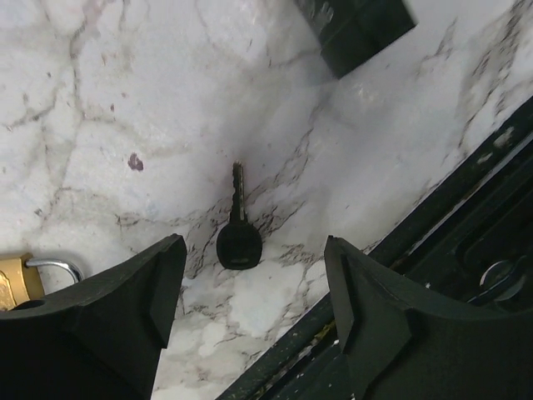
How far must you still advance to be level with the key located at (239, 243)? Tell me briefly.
Close to 2.3 centimeters.
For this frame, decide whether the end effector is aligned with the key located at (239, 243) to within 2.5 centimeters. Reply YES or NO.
NO
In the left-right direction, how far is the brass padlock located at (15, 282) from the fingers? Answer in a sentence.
My estimate is 13.1 centimeters left.
